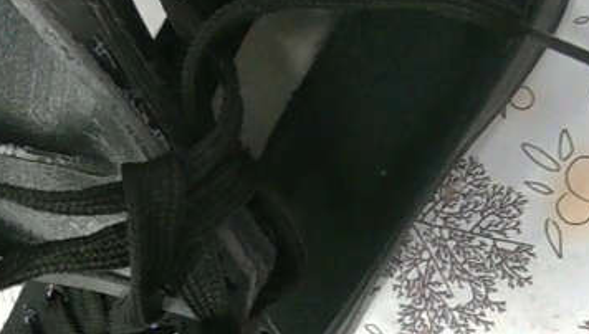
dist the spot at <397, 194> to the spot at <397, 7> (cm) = 4
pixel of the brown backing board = Not in this picture.
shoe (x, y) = <404, 81>
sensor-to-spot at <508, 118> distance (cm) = 18
